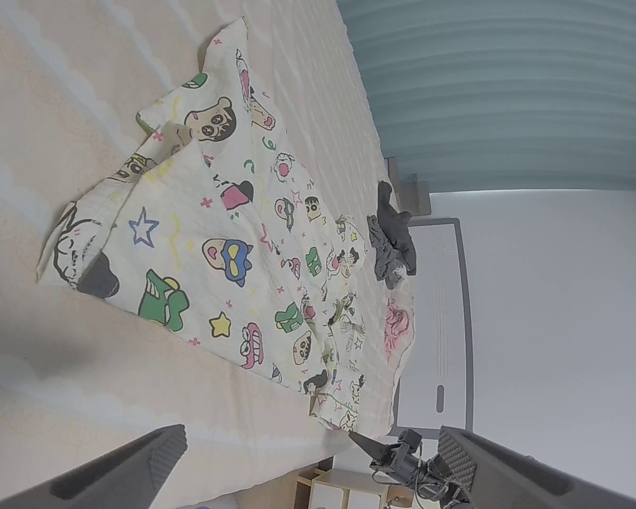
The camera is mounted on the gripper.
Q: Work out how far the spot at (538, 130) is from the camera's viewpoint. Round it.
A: Roughly 142 centimeters from the viewpoint.
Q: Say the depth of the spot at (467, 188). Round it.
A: 203 centimeters or so.
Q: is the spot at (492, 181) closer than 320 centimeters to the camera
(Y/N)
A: Y
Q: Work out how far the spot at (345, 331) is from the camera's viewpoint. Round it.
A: It's about 55 centimeters away.
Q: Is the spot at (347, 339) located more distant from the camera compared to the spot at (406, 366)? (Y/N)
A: N
